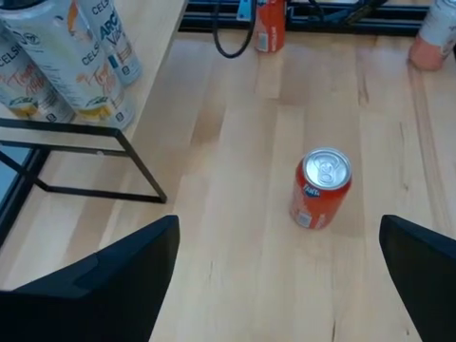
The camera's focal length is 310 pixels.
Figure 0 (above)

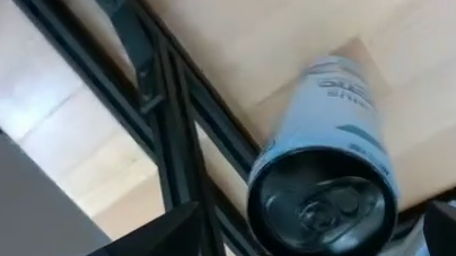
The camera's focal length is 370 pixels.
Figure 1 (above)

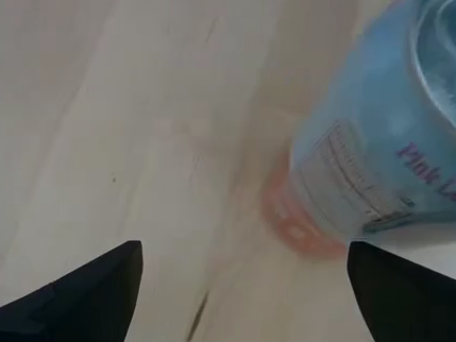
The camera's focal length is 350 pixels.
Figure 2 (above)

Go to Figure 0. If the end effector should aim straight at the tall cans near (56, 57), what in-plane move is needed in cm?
Just 16.9 cm to the left and 6.0 cm up.
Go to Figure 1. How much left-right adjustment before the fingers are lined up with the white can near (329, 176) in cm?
Close to 0.9 cm to the right.
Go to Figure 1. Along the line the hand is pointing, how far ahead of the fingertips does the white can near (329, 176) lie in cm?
2.4 cm along the approach axis.
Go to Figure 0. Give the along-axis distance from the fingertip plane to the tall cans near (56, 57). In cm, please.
Approx. 17.2 cm.
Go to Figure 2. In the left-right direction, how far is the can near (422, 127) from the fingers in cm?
Maybe 3.4 cm to the right.
